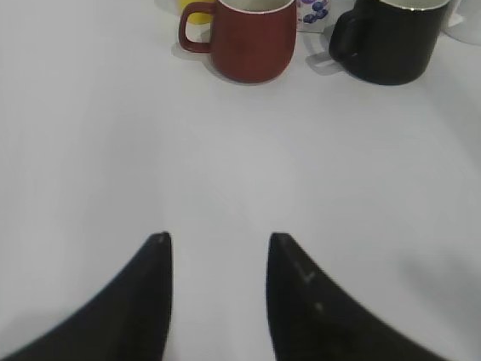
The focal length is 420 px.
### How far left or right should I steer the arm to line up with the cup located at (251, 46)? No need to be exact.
Relative to the jaws, the side-to-side position of the cup located at (251, 46) is 4 cm to the right.

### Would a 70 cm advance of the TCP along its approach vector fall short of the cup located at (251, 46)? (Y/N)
N

